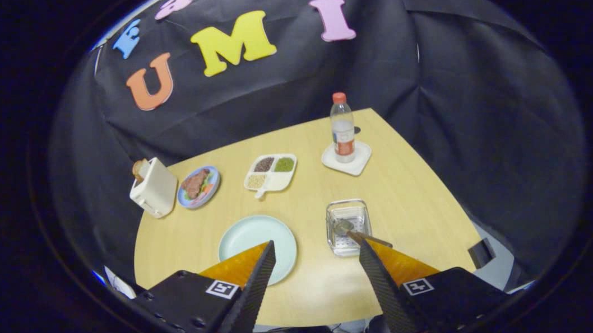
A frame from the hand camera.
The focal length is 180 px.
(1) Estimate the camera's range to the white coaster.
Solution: 51.2 centimeters.
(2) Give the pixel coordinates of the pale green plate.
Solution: (254,235)
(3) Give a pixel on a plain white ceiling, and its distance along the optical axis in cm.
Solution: Not in frame.
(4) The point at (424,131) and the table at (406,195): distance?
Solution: 74.9 centimeters.
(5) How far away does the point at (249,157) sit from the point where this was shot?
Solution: 69.2 centimeters.
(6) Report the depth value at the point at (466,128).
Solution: 52.8 centimeters.
